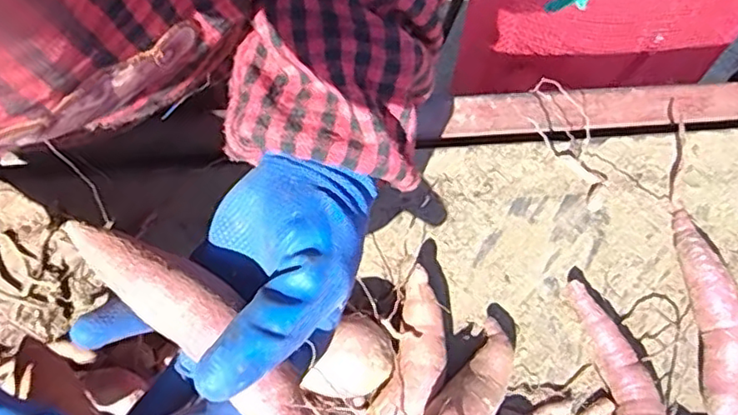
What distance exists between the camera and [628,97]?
0.529 meters

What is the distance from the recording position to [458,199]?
0.463m

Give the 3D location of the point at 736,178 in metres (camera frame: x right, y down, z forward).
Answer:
(0.283, -0.022, 0.472)

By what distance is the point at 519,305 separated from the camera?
437 millimetres

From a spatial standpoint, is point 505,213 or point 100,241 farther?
point 505,213

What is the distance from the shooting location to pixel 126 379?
380mm

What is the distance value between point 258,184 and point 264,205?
0.037ft

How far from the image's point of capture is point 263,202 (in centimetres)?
28.6

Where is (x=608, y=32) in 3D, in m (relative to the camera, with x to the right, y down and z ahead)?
(0.256, -0.187, 0.661)

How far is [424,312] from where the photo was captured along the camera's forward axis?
0.407m

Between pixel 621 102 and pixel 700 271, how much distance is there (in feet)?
0.557

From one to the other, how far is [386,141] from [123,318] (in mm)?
148

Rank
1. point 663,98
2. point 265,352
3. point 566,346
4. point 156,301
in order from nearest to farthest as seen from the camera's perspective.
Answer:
1. point 265,352
2. point 156,301
3. point 566,346
4. point 663,98

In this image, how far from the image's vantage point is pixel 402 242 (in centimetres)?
45.1

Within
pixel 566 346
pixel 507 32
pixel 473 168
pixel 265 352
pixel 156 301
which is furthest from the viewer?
pixel 507 32

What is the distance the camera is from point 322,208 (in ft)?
0.882

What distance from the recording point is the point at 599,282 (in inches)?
17.46

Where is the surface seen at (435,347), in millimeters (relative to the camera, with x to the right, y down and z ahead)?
(43, 90, 396)

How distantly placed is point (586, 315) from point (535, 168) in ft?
0.388

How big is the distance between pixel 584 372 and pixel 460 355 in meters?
0.088

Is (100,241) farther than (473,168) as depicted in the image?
No

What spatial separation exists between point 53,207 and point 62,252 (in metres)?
0.035

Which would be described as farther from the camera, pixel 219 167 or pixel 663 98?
pixel 663 98
